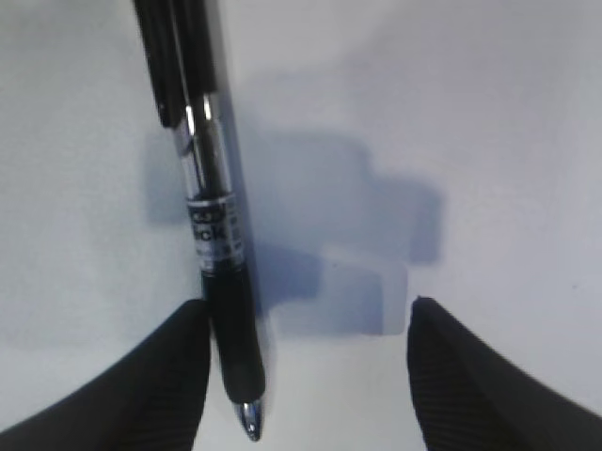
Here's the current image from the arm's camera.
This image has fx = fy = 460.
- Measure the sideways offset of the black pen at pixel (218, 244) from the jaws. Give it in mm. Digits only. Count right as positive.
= -22
